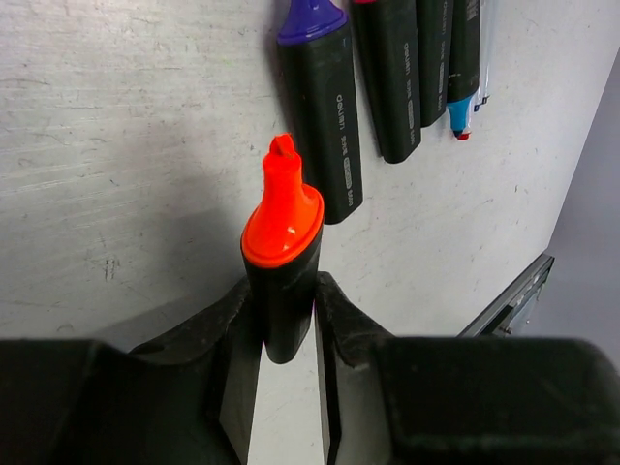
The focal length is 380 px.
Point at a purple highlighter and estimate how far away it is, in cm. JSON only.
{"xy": [315, 50], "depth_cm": 11.3}
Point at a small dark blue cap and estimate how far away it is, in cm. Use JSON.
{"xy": [313, 18], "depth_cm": 11.0}
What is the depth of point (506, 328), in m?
0.546
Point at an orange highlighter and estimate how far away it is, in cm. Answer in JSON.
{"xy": [281, 239], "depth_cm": 9.0}
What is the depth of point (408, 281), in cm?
25.9
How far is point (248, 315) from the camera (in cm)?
11.0
